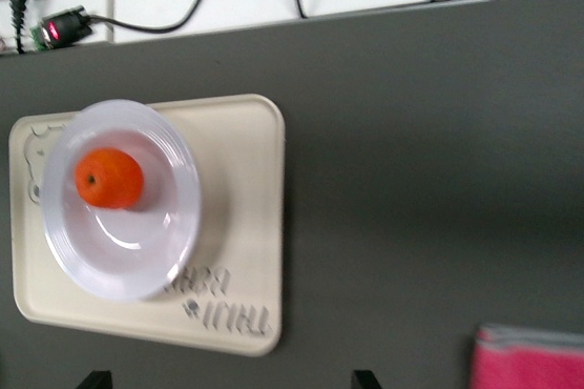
Q1. What gripper opening do I need for the orange? Measure in centimetres.
A1. 7.1 centimeters.

Q2. Can you see whether the orange or the plate is farther from the camera?
A2. The plate.

Q3. How distant is the plate at (127, 259) from the orange at (108, 177)? Measure in centimetres.
A3. 10.7 centimeters.

